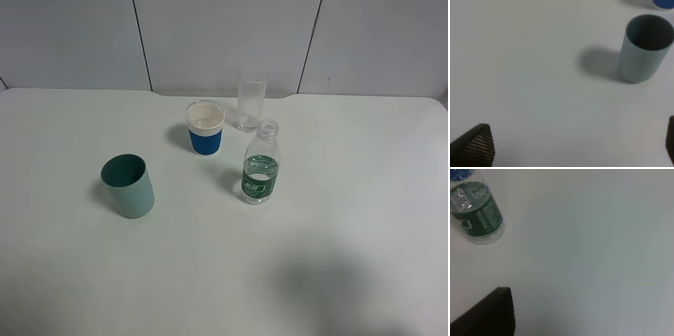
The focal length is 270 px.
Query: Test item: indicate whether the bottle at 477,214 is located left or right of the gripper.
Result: My answer: left.
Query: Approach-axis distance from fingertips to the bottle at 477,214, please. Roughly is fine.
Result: Roughly 244 mm ahead of the tips.
